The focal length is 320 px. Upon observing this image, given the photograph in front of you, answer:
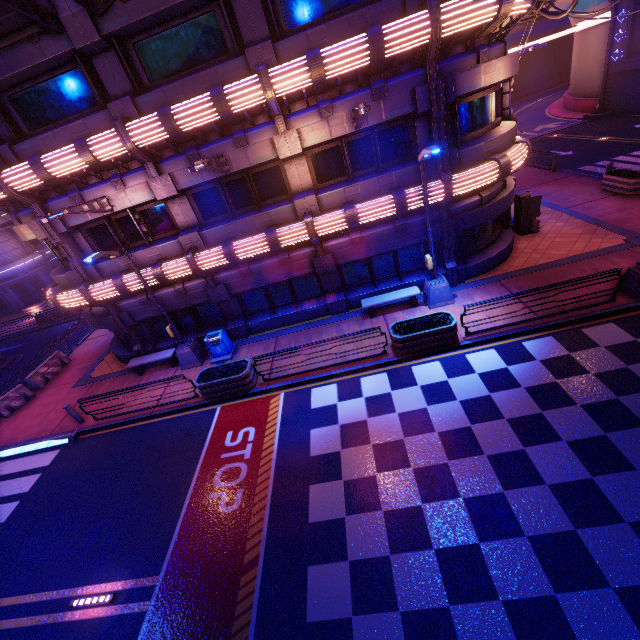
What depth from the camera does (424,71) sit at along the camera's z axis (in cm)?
1040

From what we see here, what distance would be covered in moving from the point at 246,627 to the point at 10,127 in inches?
663

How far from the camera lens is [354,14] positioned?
967 centimetres

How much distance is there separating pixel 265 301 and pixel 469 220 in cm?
966

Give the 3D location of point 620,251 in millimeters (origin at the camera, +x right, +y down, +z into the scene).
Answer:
(12083, -2754, 12867)

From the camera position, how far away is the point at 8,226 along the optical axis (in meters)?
32.9

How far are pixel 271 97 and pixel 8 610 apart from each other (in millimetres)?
15887

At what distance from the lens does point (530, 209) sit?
1544 cm

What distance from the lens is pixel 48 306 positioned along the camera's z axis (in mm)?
31906

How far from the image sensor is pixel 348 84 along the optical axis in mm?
10695

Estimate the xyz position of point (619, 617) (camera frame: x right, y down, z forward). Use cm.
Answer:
(485, 482, 518)

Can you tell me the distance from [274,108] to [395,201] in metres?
5.12

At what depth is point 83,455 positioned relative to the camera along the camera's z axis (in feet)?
40.3

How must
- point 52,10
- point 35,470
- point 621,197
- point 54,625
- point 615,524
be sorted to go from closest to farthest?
1. point 615,524
2. point 54,625
3. point 52,10
4. point 35,470
5. point 621,197

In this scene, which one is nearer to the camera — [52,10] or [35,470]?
[52,10]

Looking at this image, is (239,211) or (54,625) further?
(239,211)

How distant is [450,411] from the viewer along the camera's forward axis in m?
9.24

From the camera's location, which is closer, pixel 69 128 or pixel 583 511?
pixel 583 511

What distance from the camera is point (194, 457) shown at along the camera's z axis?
10594mm

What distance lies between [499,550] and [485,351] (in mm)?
6011

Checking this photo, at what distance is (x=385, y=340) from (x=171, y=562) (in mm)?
9320

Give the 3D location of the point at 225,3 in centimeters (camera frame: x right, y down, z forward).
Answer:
(-291, -976, 987)

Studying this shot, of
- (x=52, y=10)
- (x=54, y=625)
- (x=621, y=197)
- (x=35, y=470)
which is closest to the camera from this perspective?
(x=54, y=625)
